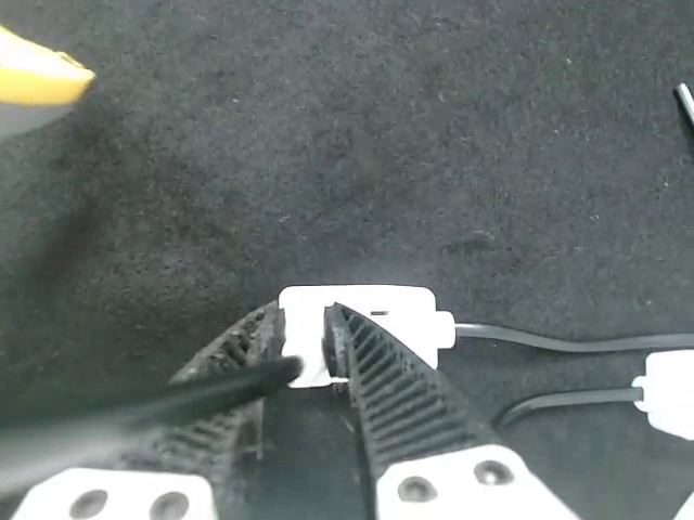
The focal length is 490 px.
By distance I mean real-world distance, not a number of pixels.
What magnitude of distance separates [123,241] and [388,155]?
96 millimetres

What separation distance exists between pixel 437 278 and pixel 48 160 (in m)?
0.136

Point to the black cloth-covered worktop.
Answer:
(434, 130)

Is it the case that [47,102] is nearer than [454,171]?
Yes

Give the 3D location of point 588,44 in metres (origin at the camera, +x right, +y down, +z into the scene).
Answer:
(0.100, -0.084, 0.199)

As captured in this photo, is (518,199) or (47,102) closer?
(47,102)

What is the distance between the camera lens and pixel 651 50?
203 mm

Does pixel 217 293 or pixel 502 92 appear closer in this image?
pixel 217 293

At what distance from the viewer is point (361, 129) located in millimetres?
179

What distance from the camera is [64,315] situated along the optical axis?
0.510ft

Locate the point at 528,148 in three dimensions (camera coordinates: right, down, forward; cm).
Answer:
(7.2, -4.0, 18.8)

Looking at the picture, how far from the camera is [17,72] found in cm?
9.8

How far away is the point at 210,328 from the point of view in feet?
0.530

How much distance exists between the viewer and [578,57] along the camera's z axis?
197mm

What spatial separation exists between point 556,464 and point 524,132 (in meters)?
0.121

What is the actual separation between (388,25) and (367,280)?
0.097 m

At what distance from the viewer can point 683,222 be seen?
0.638 ft

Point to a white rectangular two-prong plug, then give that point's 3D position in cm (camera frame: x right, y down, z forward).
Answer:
(380, 309), at (1.2, 1.7, 14.6)

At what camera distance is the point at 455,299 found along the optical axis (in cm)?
17.6
